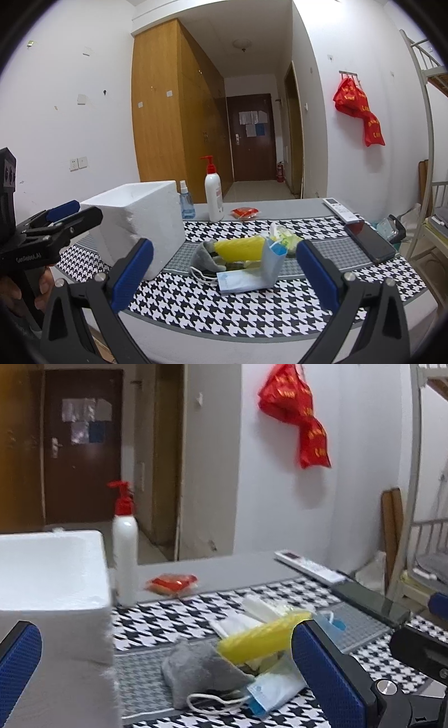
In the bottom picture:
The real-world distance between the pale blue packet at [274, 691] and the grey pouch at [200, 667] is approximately 89 mm.
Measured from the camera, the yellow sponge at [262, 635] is 313 mm away.
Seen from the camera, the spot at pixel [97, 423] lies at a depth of 3392 mm.
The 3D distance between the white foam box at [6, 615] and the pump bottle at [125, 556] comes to 301 mm.
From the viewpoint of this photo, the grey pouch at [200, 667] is 282 mm away.
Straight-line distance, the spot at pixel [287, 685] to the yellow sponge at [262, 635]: 70 mm.
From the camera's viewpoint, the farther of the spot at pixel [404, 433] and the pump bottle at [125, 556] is the spot at pixel [404, 433].
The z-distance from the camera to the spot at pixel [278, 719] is 281 mm.
